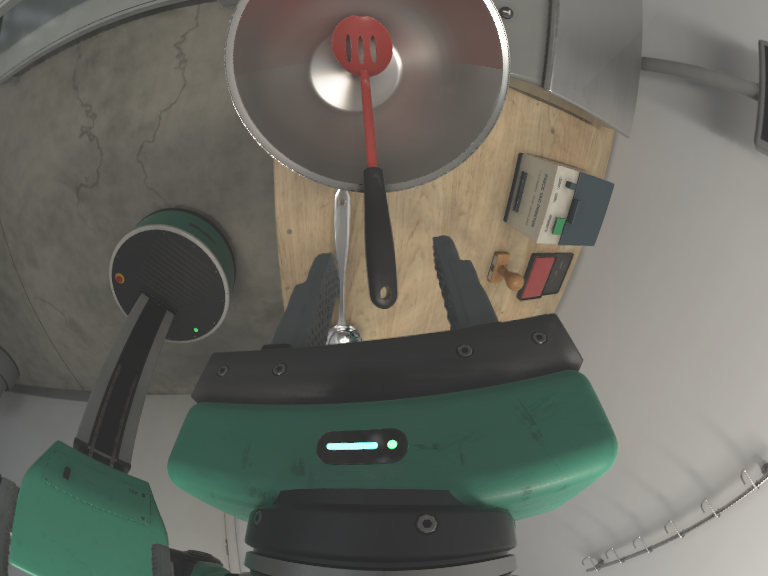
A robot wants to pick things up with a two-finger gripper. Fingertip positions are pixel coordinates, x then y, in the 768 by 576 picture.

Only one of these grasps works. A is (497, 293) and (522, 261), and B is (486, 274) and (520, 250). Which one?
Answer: A

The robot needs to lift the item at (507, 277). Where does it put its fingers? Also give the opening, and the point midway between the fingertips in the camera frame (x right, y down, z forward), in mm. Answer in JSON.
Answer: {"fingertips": [[492, 288], [524, 264]], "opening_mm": 75, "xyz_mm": [218, -21, 480]}

